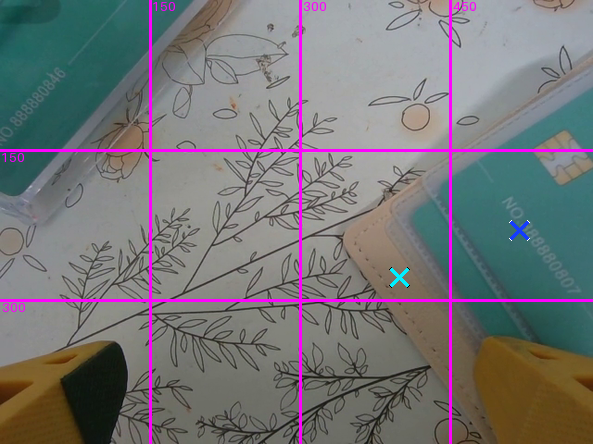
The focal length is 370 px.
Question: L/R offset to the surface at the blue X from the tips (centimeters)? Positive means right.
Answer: 5.6

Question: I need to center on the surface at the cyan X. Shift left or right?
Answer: right

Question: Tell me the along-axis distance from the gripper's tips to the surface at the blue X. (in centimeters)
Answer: 1.4

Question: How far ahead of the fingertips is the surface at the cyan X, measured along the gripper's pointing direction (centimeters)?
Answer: 1.6

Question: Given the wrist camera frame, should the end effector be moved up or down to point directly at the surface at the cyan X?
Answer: up

